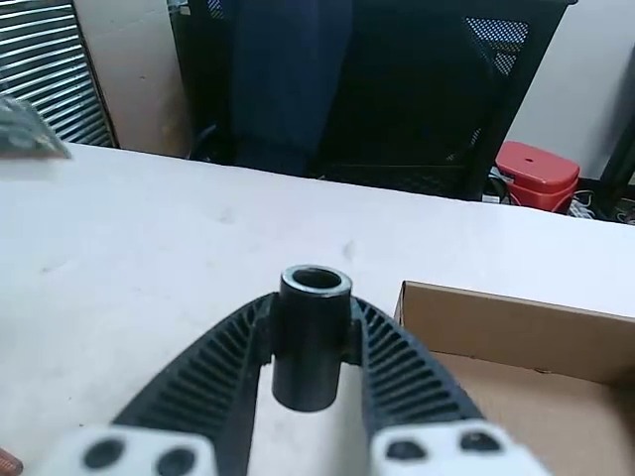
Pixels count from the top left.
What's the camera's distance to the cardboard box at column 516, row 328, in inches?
Estimated at 10.6 in.
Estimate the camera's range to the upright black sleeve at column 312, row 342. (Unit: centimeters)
The upright black sleeve at column 312, row 342 sits about 11.9 cm away.
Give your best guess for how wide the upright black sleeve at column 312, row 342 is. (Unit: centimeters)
I'd say 2.2 cm.
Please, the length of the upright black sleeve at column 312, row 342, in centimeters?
That's around 4.2 cm.
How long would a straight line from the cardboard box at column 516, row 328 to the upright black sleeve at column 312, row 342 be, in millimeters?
Approximately 193 mm.
